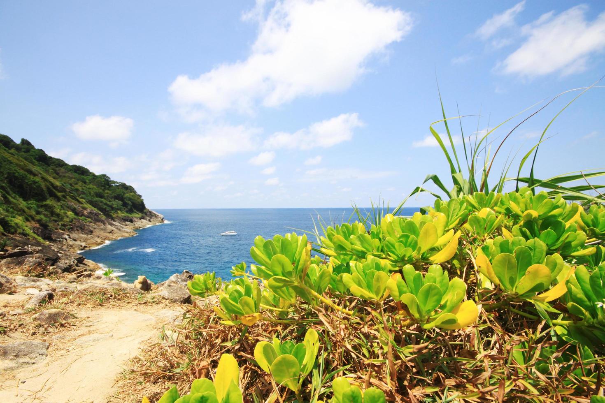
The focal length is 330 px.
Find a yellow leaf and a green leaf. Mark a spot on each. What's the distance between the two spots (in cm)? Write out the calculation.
Yellow leaf: at (555, 289), depth ≈ 77.5 cm
Green leaf: at (310, 350), depth ≈ 75.0 cm
Gap across the image ≈ 59.1 cm
Depth gap = 77.5 - 75.0 = 2.5 cm
Distance = √(gap across the image² + depth gap²) = √(59.1² + 2.5²) = 59.2 cm
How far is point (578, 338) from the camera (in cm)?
77.9
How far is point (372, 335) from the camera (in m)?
0.825
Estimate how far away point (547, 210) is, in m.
0.969
